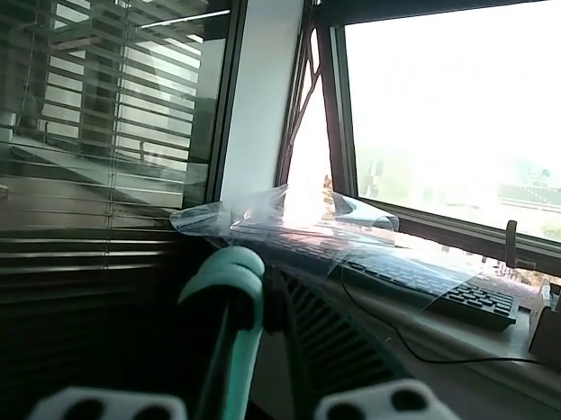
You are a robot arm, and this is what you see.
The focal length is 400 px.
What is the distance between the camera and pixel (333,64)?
approx. 0.88 metres
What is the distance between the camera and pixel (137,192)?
approx. 0.68 metres
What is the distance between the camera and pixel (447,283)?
approx. 0.51 metres
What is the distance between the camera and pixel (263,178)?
approx. 0.81 metres
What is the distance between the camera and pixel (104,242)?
approx. 0.67 metres
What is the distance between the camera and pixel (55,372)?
approx. 0.65 metres
